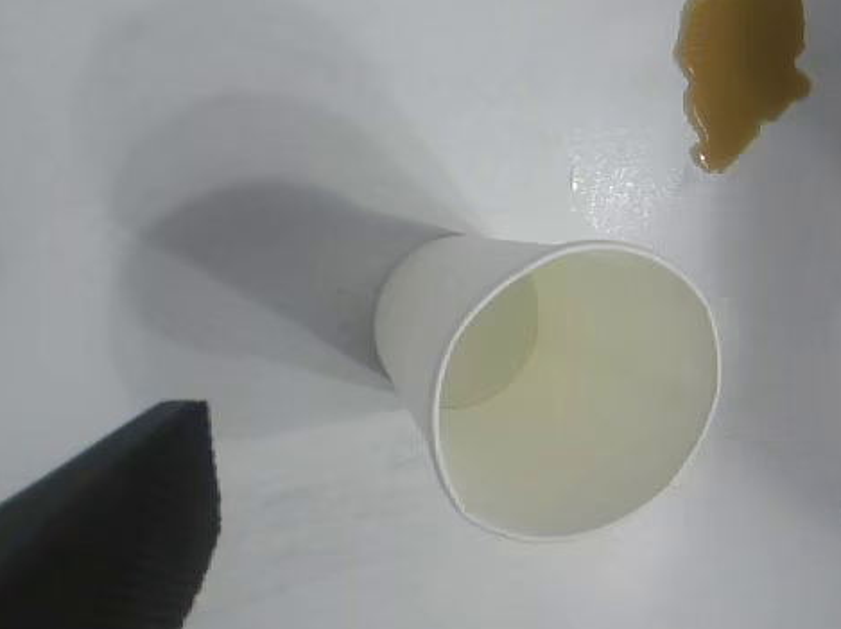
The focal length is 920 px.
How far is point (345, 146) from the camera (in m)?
0.242
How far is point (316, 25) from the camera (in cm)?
23.5
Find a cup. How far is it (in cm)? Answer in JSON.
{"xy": [556, 368], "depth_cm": 26.7}
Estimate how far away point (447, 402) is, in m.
0.267
